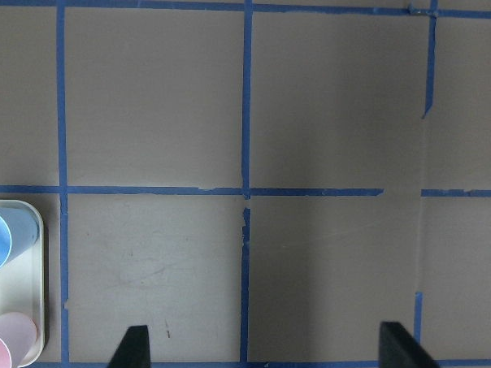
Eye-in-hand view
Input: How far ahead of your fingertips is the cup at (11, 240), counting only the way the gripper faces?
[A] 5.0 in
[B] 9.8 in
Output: [B] 9.8 in
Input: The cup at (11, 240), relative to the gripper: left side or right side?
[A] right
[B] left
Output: [B] left
